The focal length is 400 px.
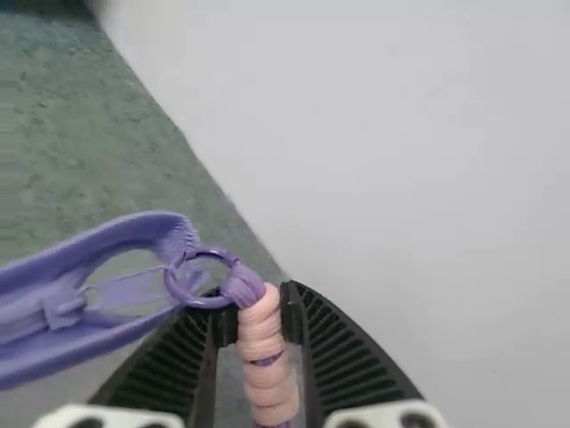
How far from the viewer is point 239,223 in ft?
1.465

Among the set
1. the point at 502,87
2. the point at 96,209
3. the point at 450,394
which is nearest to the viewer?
the point at 502,87

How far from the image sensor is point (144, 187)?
39.2 cm

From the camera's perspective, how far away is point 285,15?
1.159 feet

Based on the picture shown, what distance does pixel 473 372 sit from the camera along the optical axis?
391 mm

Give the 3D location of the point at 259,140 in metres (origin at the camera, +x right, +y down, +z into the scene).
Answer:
(-0.034, -0.075, 0.407)

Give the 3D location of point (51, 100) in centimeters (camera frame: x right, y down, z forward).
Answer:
(-22.7, -10.7, 37.7)

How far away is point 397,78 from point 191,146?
23.7 cm

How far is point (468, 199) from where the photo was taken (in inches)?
13.34

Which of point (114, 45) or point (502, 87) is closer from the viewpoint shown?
point (502, 87)

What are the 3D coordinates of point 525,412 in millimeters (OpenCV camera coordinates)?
(220, 187, 381)

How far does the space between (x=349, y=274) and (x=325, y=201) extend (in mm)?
80

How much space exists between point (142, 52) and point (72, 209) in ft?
0.664

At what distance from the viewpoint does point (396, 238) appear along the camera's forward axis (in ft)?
1.238

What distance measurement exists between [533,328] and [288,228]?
0.243 metres

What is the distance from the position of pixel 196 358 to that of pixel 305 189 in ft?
1.040

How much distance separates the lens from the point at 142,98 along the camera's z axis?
452 millimetres

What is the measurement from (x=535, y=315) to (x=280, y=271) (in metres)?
0.246

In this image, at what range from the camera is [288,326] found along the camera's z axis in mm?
116

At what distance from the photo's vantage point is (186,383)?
0.281 ft

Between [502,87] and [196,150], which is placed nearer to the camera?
[502,87]

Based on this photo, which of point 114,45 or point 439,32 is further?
point 114,45

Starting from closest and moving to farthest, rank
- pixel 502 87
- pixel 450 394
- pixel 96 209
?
pixel 502 87 → pixel 96 209 → pixel 450 394
